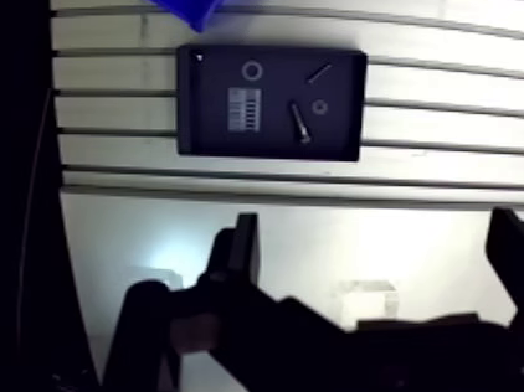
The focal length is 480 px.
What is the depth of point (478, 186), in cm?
59.4
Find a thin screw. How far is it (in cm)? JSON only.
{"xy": [320, 73], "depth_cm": 53.3}
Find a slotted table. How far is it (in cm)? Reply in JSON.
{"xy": [489, 115], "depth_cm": 56.0}
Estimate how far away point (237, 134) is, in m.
0.56
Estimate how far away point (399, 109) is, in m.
0.56
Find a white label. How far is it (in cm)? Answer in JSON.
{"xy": [245, 113], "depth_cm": 54.9}
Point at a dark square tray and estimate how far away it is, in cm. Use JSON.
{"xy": [205, 138], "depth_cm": 55.8}
